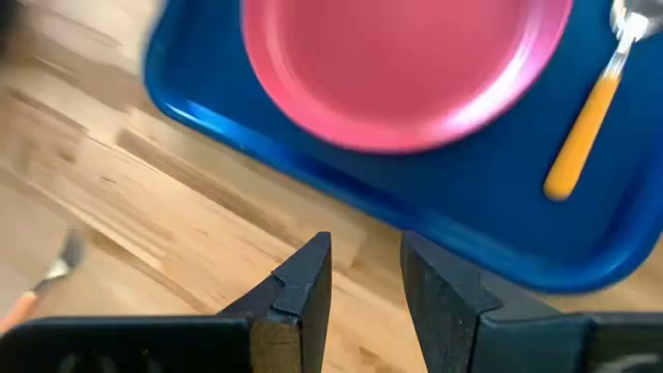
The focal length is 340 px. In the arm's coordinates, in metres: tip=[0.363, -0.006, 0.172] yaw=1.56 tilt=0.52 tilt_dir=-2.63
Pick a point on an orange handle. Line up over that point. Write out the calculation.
Orange handle: at (572, 159)
Going straight down, the gripper lands at: (409, 227)
Offset right in the image ≈ 0.121 m
Offset up in the image ≈ 0.052 m
Image right, in the arm's axes = (cos(yaw), sin(yaw)) = (cos(1.56), sin(1.56)) = (0.011, 1.000)
Image up, in the arm's axes = (-sin(yaw), cos(yaw)) = (-1.000, 0.011)
Move = offset right · image right + offset up · image up = 0.121 · (0.011, 1.000) + 0.052 · (-1.000, 0.011) = (-0.051, 0.122) m
Goal = tip + move = (0.363, -0.006) + (-0.051, 0.122) = (0.312, 0.116) m
Distance to move = √((-0.051)² + 0.122²) = 0.132 m
Already lined up (within 0.02 m)? 0.132 ≥ 0.02, so no
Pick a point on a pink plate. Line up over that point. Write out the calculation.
Pink plate: at (392, 74)
Going straight down, the gripper lands at: (409, 227)
Offset right in the image ≈ -0.012 m
Offset up in the image ≈ 0.129 m
Image right, in the arm's axes = (cos(yaw), sin(yaw)) = (cos(1.56), sin(1.56)) = (0.011, 1.000)
Image up, in the arm's axes = (-sin(yaw), cos(yaw)) = (-1.000, 0.011)
Move = offset right · image right + offset up · image up = -0.012 · (0.011, 1.000) + 0.129 · (-1.000, 0.011) = (-0.129, -0.011) m
Goal = tip + move = (0.363, -0.006) + (-0.129, -0.011) = (0.234, -0.017) m
Distance to move = √((-0.129)² + (-0.011)²) = 0.129 m
Already lined up (within 0.02 m)? 0.129 ≥ 0.02, so no
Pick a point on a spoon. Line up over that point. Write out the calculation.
Spoon: at (643, 22)
Going straight down, the gripper lands at: (409, 227)
Offset right in the image ≈ 0.170 m
Offset up in the image ≈ 0.151 m
Image right, in the arm's axes = (cos(yaw), sin(yaw)) = (cos(1.56), sin(1.56)) = (0.011, 1.000)
Image up, in the arm's axes = (-sin(yaw), cos(yaw)) = (-1.000, 0.011)
Move = offset right · image right + offset up · image up = 0.170 · (0.011, 1.000) + 0.151 · (-1.000, 0.011) = (-0.149, 0.172) m
Goal = tip + move = (0.363, -0.006) + (-0.149, 0.172) = (0.214, 0.166) m
Distance to move = √((-0.149)² + 0.172²) = 0.228 m
Already lined up (within 0.02 m)? 0.228 ≥ 0.02, so no
